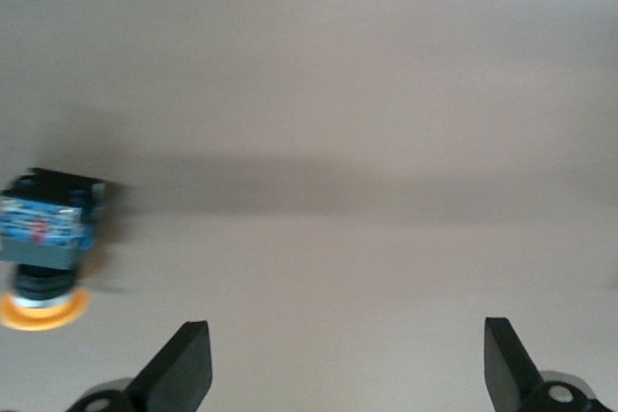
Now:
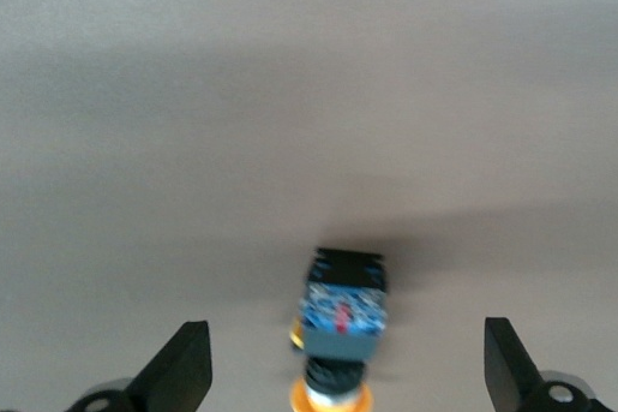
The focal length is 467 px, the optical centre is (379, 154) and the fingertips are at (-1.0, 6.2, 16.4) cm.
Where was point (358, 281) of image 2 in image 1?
[56, 199]
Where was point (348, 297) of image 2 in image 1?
[43, 211]
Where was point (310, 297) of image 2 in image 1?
[3, 209]
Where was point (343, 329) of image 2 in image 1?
[36, 239]
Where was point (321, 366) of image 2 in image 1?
[26, 274]
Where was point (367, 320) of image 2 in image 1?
[60, 232]
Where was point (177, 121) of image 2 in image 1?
out of view
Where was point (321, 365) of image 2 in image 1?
[26, 273]
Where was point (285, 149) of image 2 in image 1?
out of view
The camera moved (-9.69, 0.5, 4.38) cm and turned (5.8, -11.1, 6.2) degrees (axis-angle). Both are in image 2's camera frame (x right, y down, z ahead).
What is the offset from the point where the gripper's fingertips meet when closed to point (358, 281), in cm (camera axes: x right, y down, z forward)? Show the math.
In image 1: (56, 199)
Lens distortion: small
Without the rotation = (56, 199) rotated by (-5.8, 11.1, -6.2) degrees = (179, 267)
Parallax in x = 179 − 358 = -179 px
Pixels from centre = 179 − 379 = -200 px
Depth = (focal length × move right − pixels from centre × move ahead) ÷ parallax = (467 × (-9.69) − (-200) × 4.38) ÷ (-179) = (-4525.23 − (-876)) ÷ (-179) = -3649.23 ÷ (-179) = 20.4 cm
Right of the camera = (x − centre x) × depth ÷ focal length = (358 − 379) × 20.4 ÷ 467 = -0.9 cm
Down from the camera = (y − centre y) × depth ÷ focal length = (281 − 154) × 20.4 ÷ 467 = 5.5 cm
Offset = (right, down, depth) − fingertips = (-0.9, 5.5, 20.4) − (-1.0, 6.2, 16.4) = (0.1, -0.7, 4.0) cm
Between the fingers? no
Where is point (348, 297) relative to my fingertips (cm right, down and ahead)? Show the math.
In image 1: (43, 211)
Lens distortion: small
Without the rotation = (43, 211) rotated by (-5.8, 11.1, -6.2) degrees = (169, 279)
Parallax in x = 169 − 348 = -179 px
Pixels from centre = 169 − 379 = -210 px
Depth = (focal length × move right − pixels from centre × move ahead) ÷ parallax = (467 × (-9.69) − (-210) × 4.38) ÷ (-179) = (-4525.23 − (-919.8)) ÷ (-179) = -3605.43 ÷ (-179) = 20.1 cm
Right of the camera = (x − centre x) × depth ÷ focal length = (348 − 379) × 20.1 ÷ 467 = -1.3 cm
Down from the camera = (y − centre y) × depth ÷ focal length = (297 − 154) × 20.1 ÷ 467 = 6.2 cm
Offset = (right, down, depth) − fingertips = (-1.3, 6.2, 20.1) − (-1.0, 6.2, 16.4) = (-0.3, 0.0, 3.7) cm
Between the fingers? no
